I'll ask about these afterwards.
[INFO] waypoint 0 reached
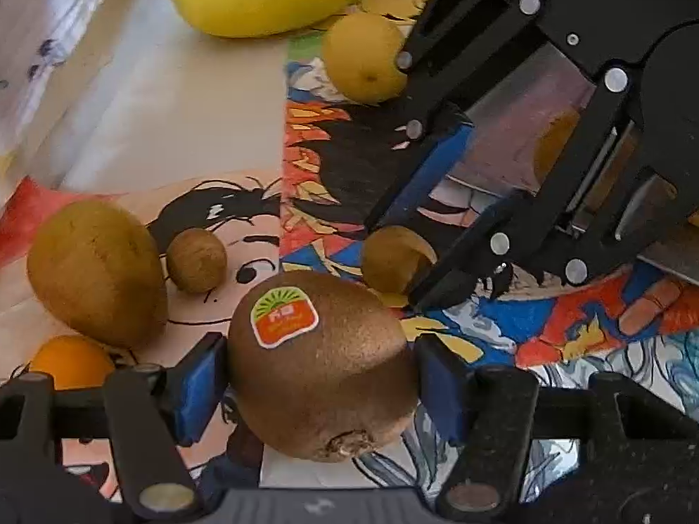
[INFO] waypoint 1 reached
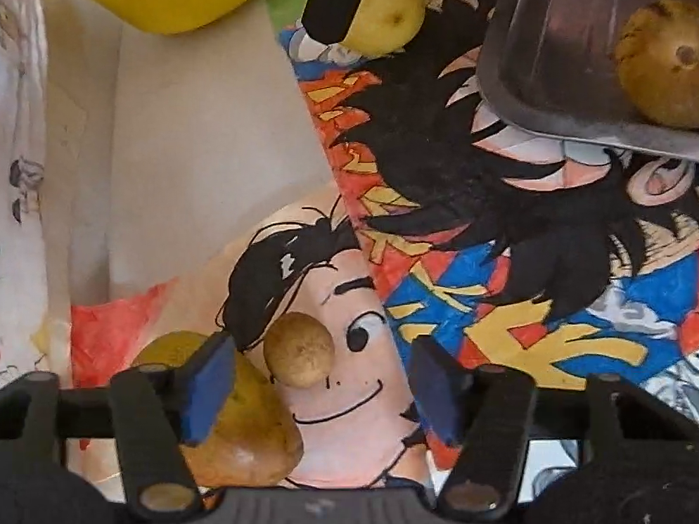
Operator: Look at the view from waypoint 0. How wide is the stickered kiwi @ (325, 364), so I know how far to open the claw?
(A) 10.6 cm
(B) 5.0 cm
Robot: B
